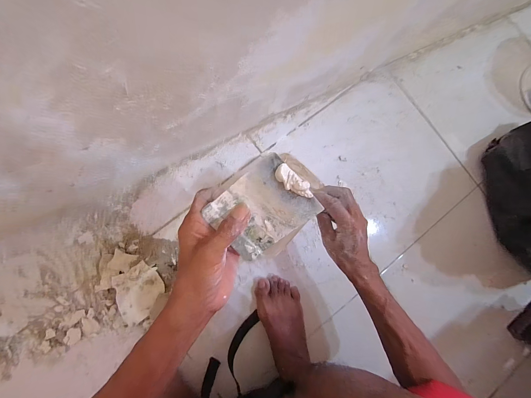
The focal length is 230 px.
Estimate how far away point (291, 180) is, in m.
0.216
